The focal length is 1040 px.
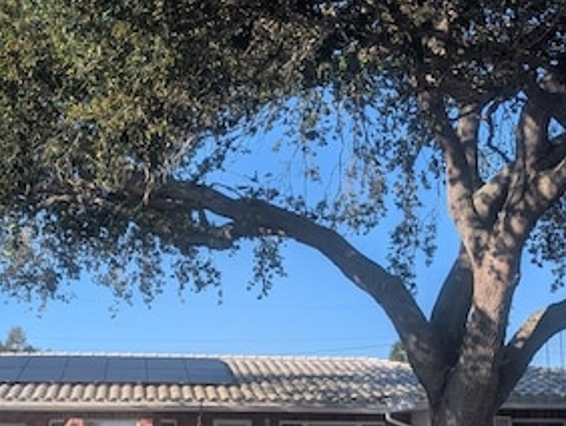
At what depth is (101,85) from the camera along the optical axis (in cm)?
834

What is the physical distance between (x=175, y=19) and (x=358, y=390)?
17105 millimetres

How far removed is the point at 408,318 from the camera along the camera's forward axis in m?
14.2

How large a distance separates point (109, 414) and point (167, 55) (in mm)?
16314

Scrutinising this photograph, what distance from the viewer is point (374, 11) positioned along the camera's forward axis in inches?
348

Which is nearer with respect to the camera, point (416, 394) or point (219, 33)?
point (219, 33)

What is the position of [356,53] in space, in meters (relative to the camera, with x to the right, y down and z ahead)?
(0.60, -1.31, 8.84)

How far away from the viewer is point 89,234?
548 inches

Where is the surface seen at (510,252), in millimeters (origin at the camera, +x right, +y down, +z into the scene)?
(2925, 515, 13559)

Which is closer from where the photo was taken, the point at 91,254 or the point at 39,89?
the point at 39,89

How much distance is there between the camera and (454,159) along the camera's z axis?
47.5 feet

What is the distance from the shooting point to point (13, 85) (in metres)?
8.77

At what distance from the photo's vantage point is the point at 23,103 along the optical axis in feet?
28.9

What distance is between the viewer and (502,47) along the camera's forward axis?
9220 millimetres

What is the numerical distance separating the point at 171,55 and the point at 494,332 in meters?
6.92

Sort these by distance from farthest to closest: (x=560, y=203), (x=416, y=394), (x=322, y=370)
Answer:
1. (x=322, y=370)
2. (x=416, y=394)
3. (x=560, y=203)

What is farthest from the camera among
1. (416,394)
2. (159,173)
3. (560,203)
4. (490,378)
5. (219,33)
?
(416,394)

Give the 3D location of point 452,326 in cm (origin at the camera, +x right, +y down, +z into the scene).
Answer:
(239, 160, 1472)

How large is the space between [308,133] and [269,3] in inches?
93.3

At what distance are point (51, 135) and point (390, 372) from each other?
63.9 feet

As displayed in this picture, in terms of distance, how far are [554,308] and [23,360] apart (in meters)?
16.8

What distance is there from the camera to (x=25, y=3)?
8418mm

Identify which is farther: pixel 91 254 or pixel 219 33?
pixel 91 254
